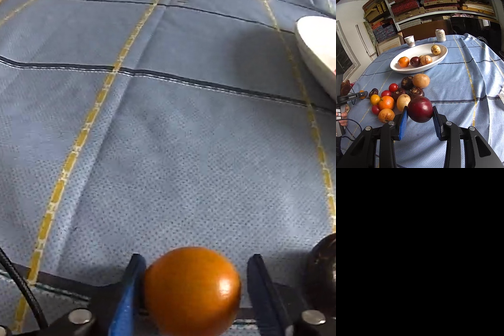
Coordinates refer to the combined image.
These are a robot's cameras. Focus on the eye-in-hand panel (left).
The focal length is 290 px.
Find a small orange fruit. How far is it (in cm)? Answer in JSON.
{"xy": [192, 294], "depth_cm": 9.3}
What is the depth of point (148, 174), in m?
0.16
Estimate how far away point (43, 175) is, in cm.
14.4
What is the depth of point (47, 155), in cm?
15.1
